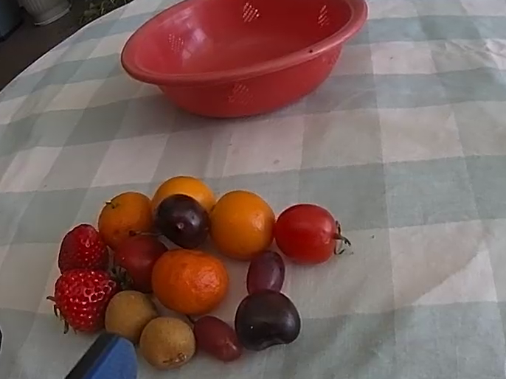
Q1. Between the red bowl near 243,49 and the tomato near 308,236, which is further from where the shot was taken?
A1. the red bowl

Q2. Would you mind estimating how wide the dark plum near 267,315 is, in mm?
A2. approximately 30 millimetres

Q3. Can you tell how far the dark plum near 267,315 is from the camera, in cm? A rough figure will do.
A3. approximately 20 centimetres

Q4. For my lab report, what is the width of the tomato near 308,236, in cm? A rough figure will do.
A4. approximately 3 centimetres

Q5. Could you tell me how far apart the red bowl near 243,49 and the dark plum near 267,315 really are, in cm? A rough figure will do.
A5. approximately 29 centimetres

